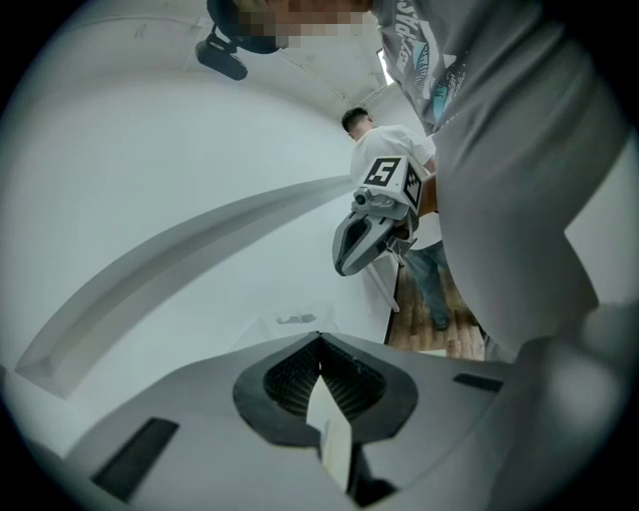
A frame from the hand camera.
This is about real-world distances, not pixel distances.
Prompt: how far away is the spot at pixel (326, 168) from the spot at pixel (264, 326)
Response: approximately 1.224 m

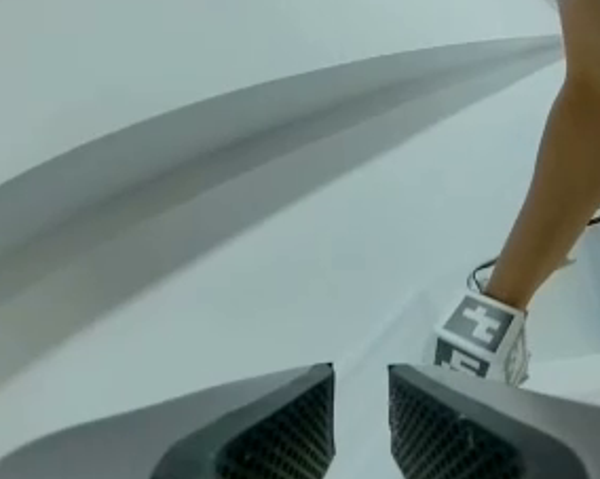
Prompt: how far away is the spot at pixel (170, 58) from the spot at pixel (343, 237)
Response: approximately 0.392 m

